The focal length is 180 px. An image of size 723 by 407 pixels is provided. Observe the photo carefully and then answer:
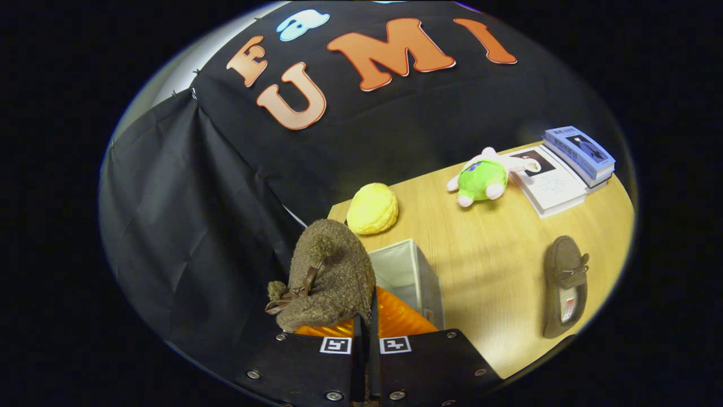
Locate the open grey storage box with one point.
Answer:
[421,274]

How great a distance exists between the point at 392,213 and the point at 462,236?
198 mm

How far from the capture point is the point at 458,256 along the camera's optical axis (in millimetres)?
362

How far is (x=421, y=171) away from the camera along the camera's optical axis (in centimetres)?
73.0

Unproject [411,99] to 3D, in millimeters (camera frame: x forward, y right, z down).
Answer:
(523, 157, -448)

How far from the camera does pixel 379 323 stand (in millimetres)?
88

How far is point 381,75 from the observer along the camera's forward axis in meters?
0.471

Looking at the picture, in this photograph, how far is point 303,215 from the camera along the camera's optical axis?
3.464 feet

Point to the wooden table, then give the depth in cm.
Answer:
[491, 254], 31.5 cm

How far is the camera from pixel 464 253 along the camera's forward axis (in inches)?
14.10

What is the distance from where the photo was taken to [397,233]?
50.9cm

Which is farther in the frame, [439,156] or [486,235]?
[439,156]

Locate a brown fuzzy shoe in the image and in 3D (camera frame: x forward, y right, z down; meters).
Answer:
(330, 277), at (0.122, -0.025, 0.054)

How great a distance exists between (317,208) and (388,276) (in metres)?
0.788

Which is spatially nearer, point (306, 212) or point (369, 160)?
point (369, 160)

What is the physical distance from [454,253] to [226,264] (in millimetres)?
857

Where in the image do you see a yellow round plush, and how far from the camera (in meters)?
(373, 209), 0.487 meters

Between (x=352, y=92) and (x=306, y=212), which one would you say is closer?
(x=352, y=92)

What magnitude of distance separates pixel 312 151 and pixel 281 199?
0.393m

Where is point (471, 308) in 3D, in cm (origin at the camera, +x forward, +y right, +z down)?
(25.9, 19.6, 21.0)

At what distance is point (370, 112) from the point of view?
59.4cm
